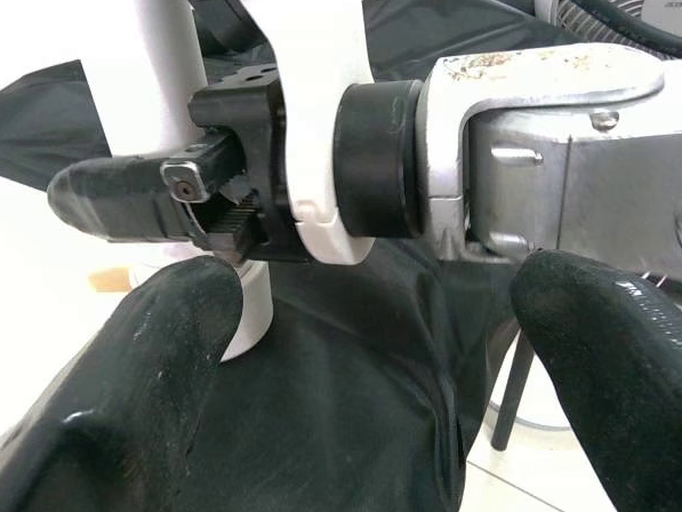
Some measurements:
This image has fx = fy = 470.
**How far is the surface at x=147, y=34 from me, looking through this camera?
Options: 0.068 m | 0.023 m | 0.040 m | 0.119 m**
0.119 m

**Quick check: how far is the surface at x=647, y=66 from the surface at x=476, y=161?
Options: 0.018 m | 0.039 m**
0.039 m

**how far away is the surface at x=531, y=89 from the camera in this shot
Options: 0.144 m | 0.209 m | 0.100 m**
0.100 m

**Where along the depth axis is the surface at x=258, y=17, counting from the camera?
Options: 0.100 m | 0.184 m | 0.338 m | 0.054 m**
0.100 m

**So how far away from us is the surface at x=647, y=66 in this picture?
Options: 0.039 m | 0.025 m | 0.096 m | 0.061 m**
0.096 m

